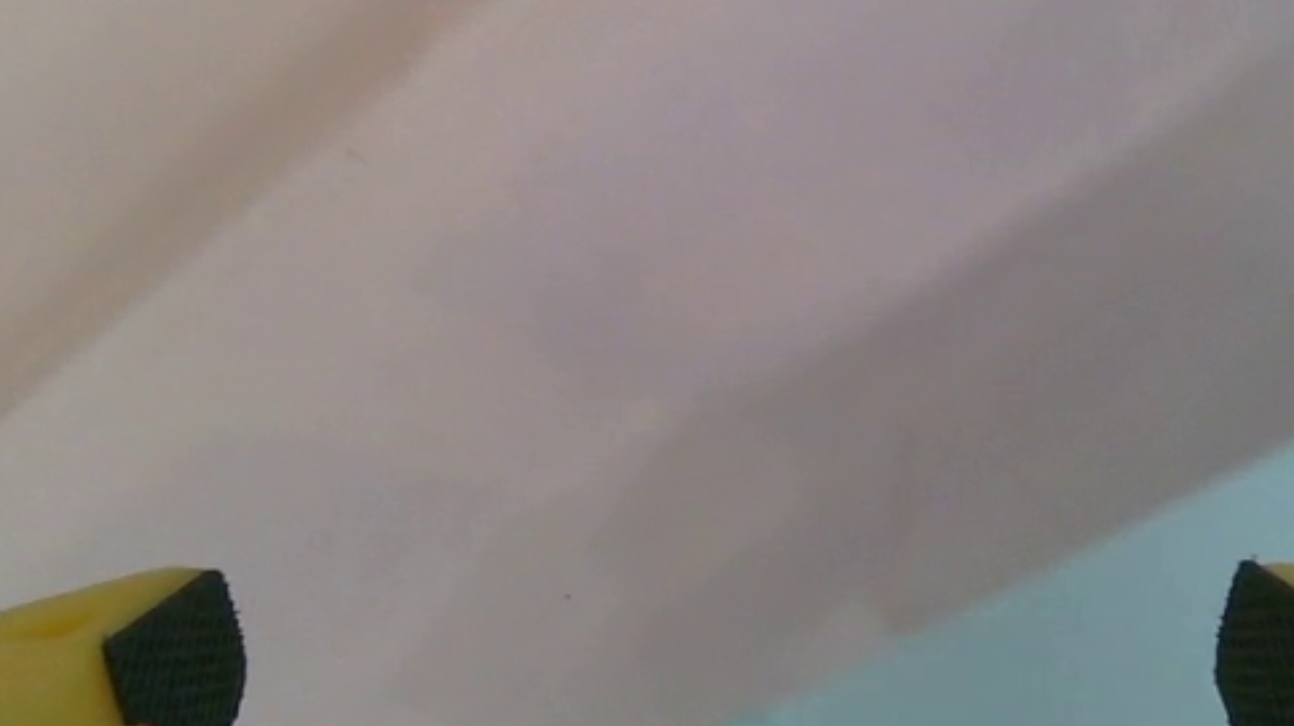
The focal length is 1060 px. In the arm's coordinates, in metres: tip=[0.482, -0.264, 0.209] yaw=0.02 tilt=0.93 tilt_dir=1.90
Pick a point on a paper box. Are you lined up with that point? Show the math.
Paper box: pixel (1193, 660)
Spot straight below the gripper: (1022, 665)
Gap right in the image ≈ 0.037 m
Gap up in the image ≈ 0.000 m
Image right, in the arm's axes = (cos(yaw), sin(yaw)) = (cos(0.02), sin(0.02)) = (1.000, 0.020)
Image up, in the arm's axes = (-sin(yaw), cos(yaw)) = (-0.020, 1.000)
Move = gap right × image right + gap up × image up = 0.037 × (1.000, 0.020) + 0.000 × (-0.020, 1.000) = (0.037, 0.001) m
Goal = tip + move = (0.482, -0.264) + (0.037, 0.001) = (0.519, -0.263) m
Distance to move = √(0.037² + 0.001²) = 0.037 m
Lined up (within 0.02 m)? 0.037 ≥ 0.02, so no
